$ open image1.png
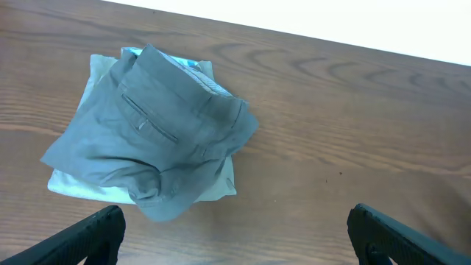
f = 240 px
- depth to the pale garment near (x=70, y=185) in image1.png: 14.6 inches
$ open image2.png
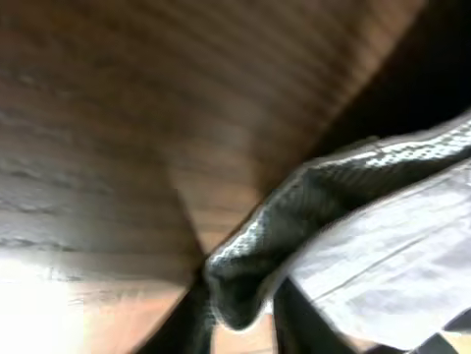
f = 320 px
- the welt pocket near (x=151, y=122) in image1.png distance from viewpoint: 15.2 inches
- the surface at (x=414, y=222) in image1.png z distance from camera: 18.6 inches
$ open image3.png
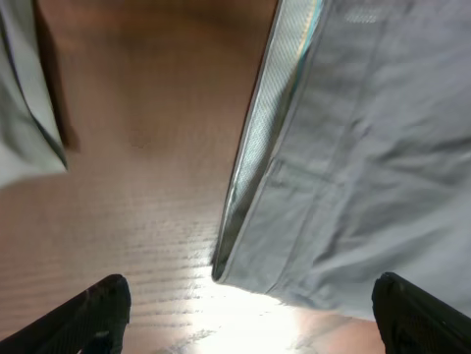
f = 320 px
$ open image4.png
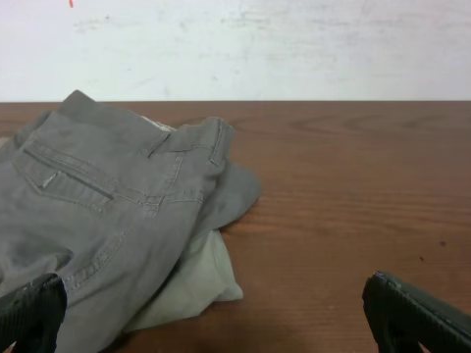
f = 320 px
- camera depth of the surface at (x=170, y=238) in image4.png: 9.0 inches
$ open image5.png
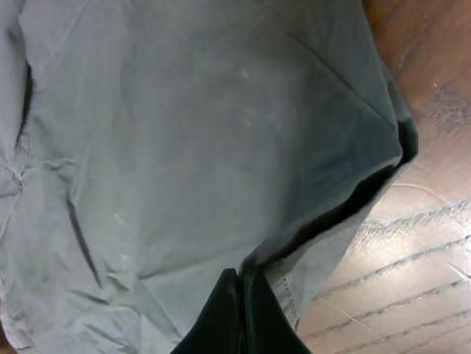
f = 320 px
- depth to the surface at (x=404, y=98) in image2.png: 3.0 inches
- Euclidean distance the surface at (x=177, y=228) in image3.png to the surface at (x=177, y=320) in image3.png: 2.6 inches
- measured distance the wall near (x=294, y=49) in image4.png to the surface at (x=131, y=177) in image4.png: 16.4 inches
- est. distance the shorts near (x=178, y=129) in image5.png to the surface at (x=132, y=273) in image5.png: 4.5 inches
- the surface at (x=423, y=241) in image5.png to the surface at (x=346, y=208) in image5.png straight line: 1.5 inches
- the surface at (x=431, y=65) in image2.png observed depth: 2.9 inches
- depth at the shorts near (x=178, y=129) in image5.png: 6.8 inches
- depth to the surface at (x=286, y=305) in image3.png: 8.8 inches
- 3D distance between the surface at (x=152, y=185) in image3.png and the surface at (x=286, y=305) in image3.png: 4.9 inches
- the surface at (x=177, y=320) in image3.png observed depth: 8.5 inches
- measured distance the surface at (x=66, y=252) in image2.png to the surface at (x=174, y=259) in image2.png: 1.0 inches
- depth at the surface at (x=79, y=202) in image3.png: 7.6 inches
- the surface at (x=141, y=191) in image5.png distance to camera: 7.8 inches
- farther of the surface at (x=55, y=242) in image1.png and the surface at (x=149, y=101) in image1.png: the surface at (x=149, y=101) in image1.png
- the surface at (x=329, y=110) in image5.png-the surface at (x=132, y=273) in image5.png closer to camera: the surface at (x=329, y=110) in image5.png
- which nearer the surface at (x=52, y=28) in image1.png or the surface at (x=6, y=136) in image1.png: the surface at (x=6, y=136) in image1.png
